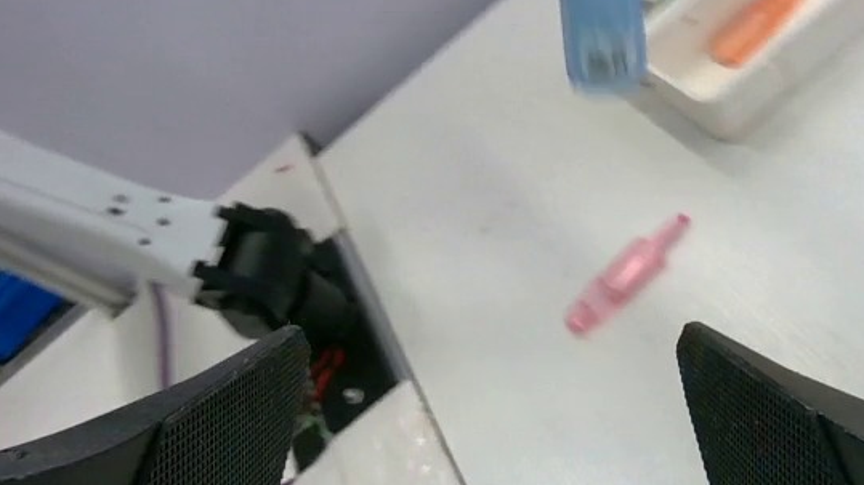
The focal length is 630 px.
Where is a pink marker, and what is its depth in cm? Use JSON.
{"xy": [640, 261], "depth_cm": 44.8}
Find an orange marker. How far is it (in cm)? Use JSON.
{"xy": [762, 18], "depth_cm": 49.7}
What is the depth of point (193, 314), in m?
0.68
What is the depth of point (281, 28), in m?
0.67
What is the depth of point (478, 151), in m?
0.60
